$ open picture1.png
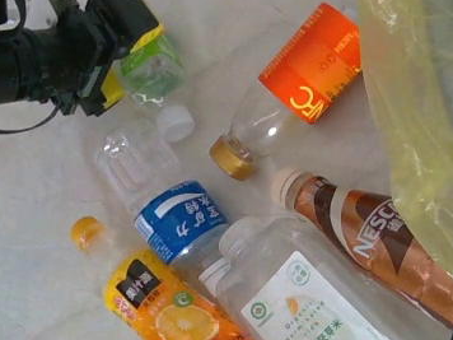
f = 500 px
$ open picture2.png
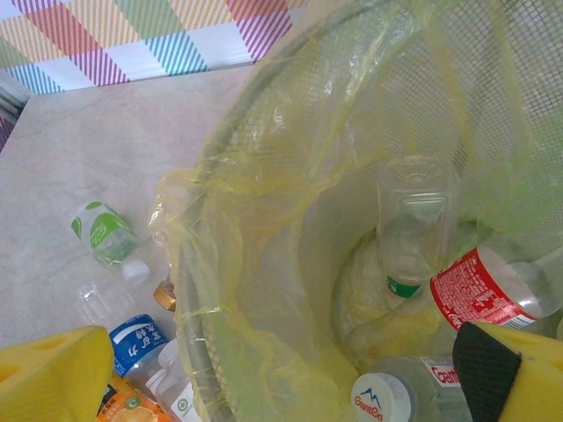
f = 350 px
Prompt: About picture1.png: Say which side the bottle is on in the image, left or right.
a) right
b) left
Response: a) right

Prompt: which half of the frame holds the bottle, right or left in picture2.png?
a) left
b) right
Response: a) left

